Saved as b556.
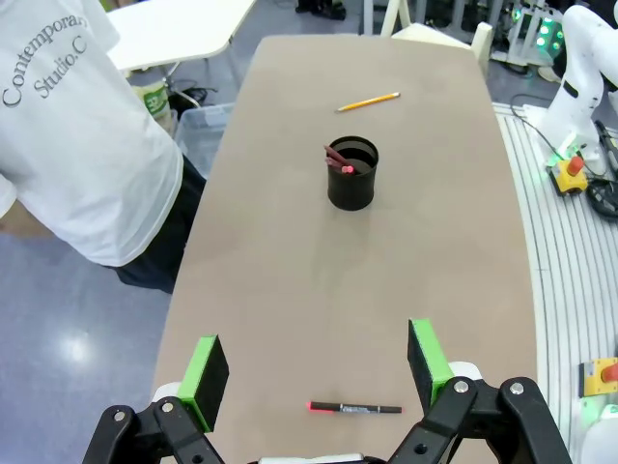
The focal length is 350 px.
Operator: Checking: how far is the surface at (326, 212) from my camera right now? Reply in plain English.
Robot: The camera sees the surface at (326, 212) at a depth of 60.1 cm.
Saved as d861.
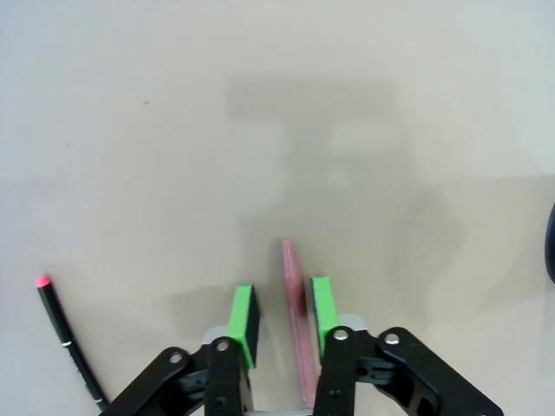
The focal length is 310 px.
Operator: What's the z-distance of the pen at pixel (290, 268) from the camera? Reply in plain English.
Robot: From where the picture was taken, the pen at pixel (290, 268) is about 15.3 cm away.
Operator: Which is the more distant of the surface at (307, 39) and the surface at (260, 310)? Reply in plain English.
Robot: Depth comparison of the surface at (307, 39) and the surface at (260, 310): the farther is the surface at (260, 310).
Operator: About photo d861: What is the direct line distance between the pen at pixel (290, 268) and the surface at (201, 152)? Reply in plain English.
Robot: The surface at (201, 152) lies at a distance from the pen at pixel (290, 268) of about 7.1 cm.
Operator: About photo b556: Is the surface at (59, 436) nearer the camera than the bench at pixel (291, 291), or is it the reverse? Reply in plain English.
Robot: From the camera's viewpoint, the closer of the surface at (59, 436) and the bench at pixel (291, 291) is the bench at pixel (291, 291).
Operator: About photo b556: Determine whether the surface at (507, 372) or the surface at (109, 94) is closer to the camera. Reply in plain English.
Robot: The nearer to the camera, of the surface at (507, 372) and the surface at (109, 94), is the surface at (507, 372).
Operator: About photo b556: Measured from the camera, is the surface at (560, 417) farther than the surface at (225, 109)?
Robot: Nope
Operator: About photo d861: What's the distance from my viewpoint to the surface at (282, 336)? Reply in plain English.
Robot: The z-distance from the camera to the surface at (282, 336) is 16.5 cm.
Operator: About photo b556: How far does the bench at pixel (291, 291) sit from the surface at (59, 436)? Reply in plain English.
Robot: The segment joining the surface at (59, 436) and the bench at pixel (291, 291) has a length of 169.3 cm.
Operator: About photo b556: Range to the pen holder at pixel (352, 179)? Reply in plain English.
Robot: The pen holder at pixel (352, 179) has a depth from the camera of 52.3 cm.
